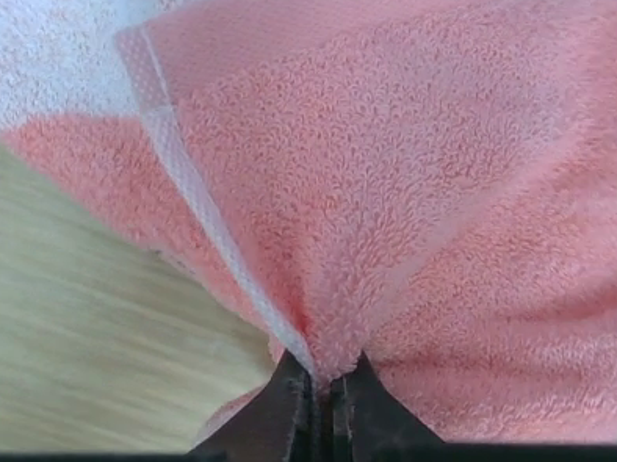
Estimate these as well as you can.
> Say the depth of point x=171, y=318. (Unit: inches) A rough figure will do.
8
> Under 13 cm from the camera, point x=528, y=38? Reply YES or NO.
NO
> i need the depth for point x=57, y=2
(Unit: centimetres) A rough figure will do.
17
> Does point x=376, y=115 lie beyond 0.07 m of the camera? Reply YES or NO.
YES
